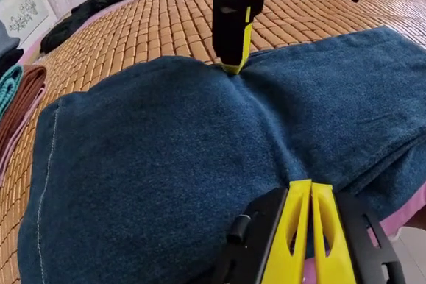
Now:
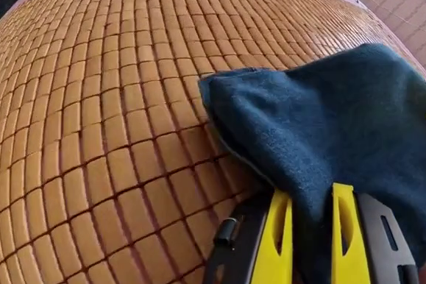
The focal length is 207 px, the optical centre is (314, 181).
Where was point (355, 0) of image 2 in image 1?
out of view
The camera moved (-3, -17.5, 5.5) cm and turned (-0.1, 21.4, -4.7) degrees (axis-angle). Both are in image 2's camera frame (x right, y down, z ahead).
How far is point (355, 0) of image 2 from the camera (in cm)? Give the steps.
In image 1: out of view, so can't triangulate
Depth by eye: about 101.3 cm
